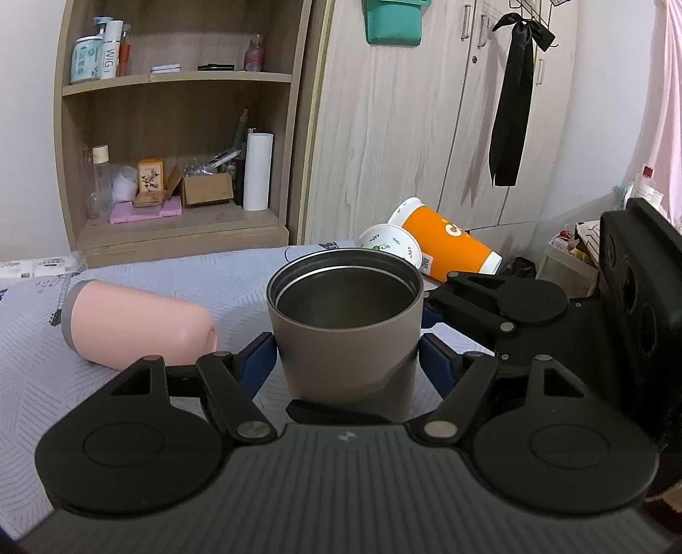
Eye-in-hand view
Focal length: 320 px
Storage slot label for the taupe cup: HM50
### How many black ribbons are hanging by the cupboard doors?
Just one

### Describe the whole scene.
A black gripper reaches over a pale patterned cloth, with its fingers on either side of an open metal-lined cup. Other cups lie around it, including a pink one on the left and an orange one behind on the right. In the background are open wooden shelves holding bottles and small items, next to pale wood-look doors.

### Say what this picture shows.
A black gripper is around an upright taupe cup on a patterned cloth, with other cups lying nearby and cupboards behind.

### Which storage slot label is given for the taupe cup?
The taupe cup's slot label is HM50.

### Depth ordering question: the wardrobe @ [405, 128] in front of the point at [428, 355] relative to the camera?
No

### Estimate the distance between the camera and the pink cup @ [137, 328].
6.5 inches

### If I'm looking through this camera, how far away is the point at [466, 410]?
2.6 inches

